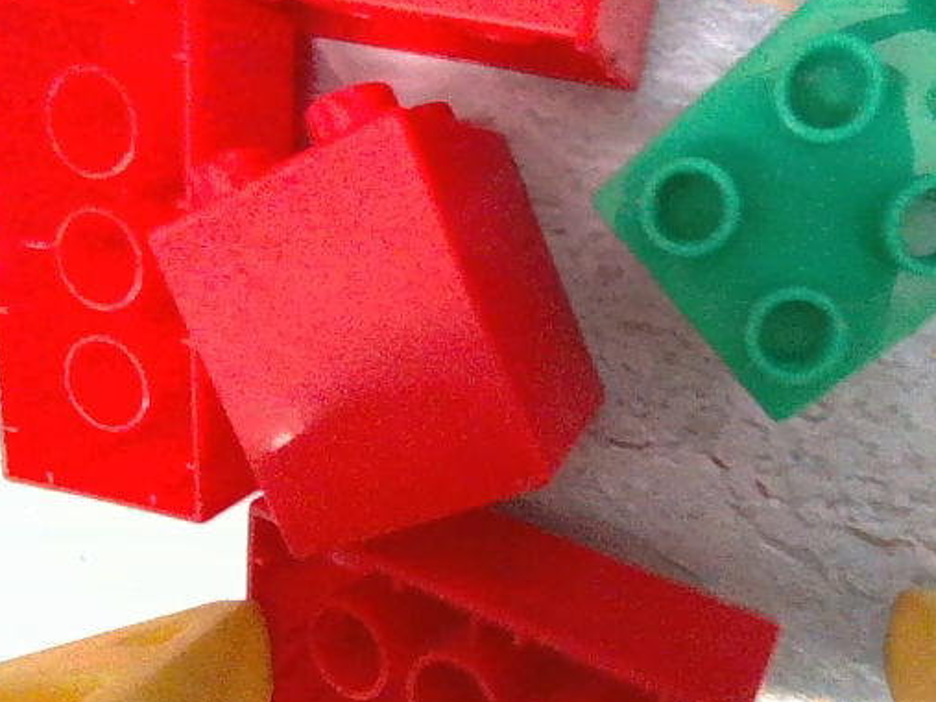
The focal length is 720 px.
1. Suppose the photo is turned upside down. Does the long red brick at (517, 673) end up nearer the top than the small sloped red brick at (379, 322)?
A. yes B. no
A. yes
2. To approach the small sloped red brick at (379, 322) from the side away from the green brick at (885, 157), do I come in from the left or right, in the camera view?
A. right B. left
B. left
3. If a laser pointer's dot moved from the green brick at (885, 157) to the long red brick at (517, 673) on a screen displaying this picture, would it travel left or right?
A. left B. right
A. left
4. Ranking the objects by how close they appear to the image's bottom edge, closest first, does the green brick at (885, 157) rank above the long red brick at (517, 673)?
A. yes B. no
B. no
